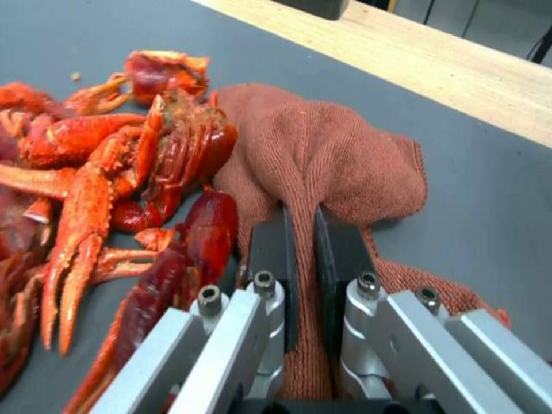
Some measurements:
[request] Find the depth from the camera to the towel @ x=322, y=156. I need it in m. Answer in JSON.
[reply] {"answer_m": 0.139}
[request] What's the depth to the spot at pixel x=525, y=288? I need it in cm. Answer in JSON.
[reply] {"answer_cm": 16.2}
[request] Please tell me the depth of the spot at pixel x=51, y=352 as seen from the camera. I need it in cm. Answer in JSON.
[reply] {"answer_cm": 11.3}
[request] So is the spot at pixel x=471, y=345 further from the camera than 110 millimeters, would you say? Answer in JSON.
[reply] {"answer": false}
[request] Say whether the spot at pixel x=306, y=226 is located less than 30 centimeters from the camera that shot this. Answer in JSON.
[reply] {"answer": true}
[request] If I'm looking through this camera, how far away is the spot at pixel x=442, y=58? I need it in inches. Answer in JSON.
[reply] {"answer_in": 15.6}
